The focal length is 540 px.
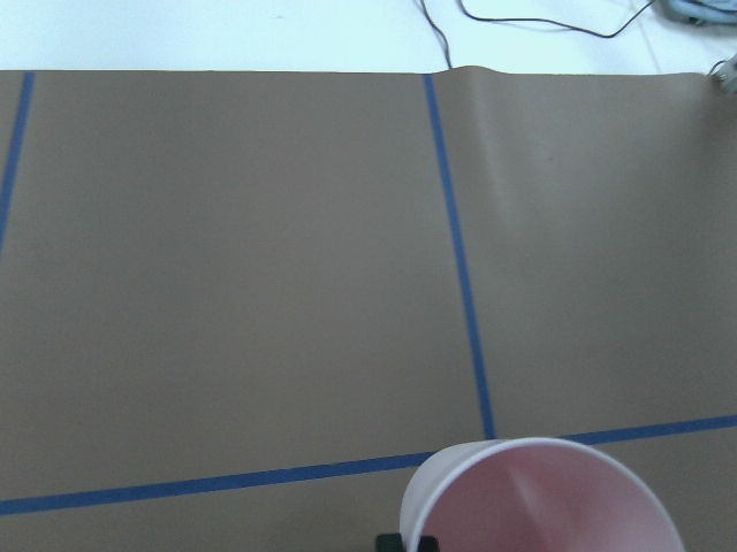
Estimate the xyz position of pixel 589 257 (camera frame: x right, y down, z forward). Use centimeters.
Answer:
(21.6, -2.2, 52.7)

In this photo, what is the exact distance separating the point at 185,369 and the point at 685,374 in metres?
0.444

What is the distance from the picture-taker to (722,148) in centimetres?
61.1

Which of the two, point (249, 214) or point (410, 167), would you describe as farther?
point (410, 167)

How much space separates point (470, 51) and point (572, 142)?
258 millimetres

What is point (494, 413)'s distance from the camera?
1.483 ft

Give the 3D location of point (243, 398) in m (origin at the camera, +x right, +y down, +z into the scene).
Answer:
(-0.100, 0.095, 0.426)

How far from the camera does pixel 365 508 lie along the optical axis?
408 millimetres

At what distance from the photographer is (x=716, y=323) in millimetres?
520

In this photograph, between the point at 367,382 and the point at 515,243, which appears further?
the point at 515,243

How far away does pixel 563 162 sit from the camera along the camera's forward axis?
0.568 m

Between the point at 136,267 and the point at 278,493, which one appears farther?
the point at 136,267

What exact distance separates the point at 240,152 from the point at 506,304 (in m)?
0.290

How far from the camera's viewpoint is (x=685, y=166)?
592mm

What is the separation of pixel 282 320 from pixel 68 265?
18.4 centimetres

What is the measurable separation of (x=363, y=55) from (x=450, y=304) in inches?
16.19

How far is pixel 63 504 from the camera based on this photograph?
0.378 m

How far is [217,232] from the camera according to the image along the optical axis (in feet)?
1.569

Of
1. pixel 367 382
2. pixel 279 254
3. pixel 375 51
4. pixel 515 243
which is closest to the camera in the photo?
pixel 367 382

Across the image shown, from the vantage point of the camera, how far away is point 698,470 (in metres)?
0.459

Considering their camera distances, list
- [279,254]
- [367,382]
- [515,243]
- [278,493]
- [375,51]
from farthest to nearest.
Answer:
[375,51] → [515,243] → [279,254] → [367,382] → [278,493]

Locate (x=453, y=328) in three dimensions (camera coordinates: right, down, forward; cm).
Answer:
(7.5, 4.4, 47.6)

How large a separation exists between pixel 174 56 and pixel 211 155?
25.2 centimetres
